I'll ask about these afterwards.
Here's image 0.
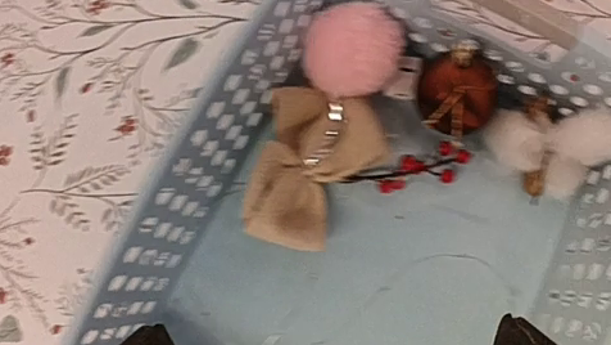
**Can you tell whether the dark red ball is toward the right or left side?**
Right

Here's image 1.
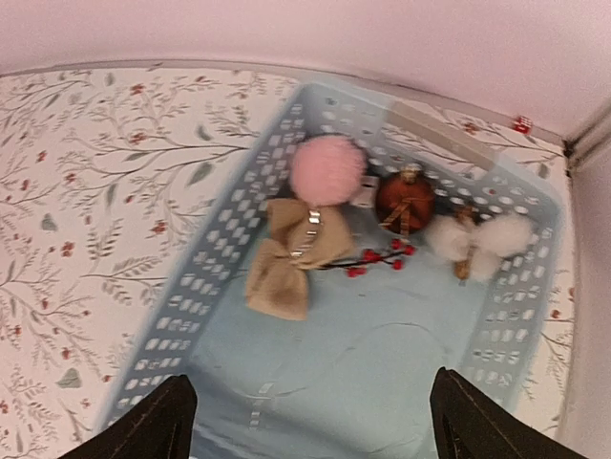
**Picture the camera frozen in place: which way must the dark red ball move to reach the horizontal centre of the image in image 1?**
Left

